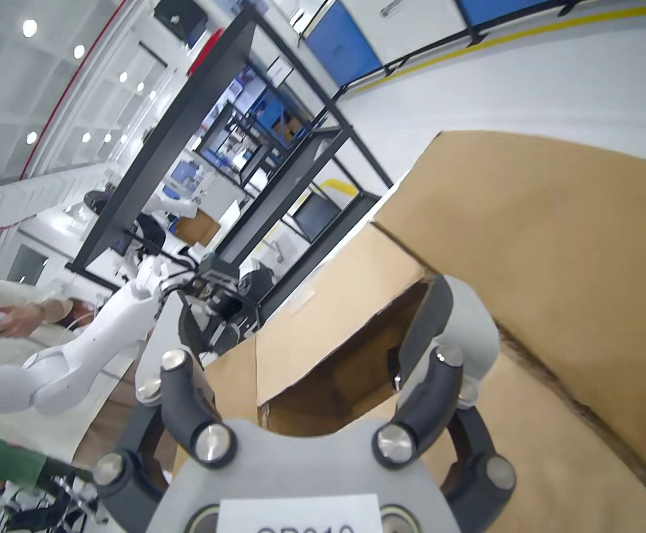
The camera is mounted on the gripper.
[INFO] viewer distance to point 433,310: 8.8 cm
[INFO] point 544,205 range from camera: 15.2 cm
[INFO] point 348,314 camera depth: 24.9 cm
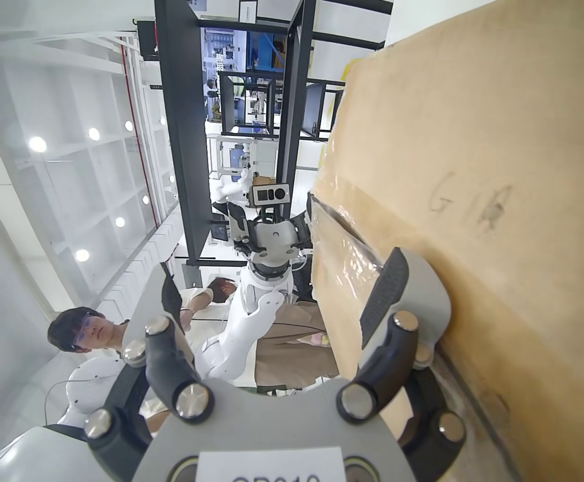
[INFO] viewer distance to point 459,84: 8.4 cm
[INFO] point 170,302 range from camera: 9.3 cm
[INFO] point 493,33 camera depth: 6.8 cm
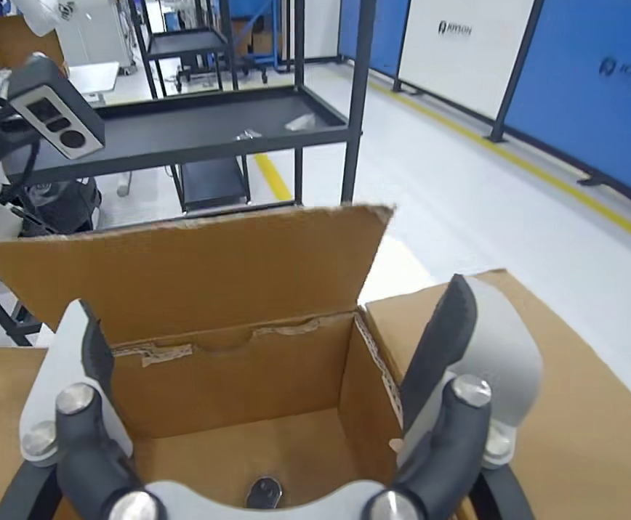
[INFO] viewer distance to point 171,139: 58.3 cm
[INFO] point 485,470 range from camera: 8.1 cm
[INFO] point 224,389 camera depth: 31.1 cm
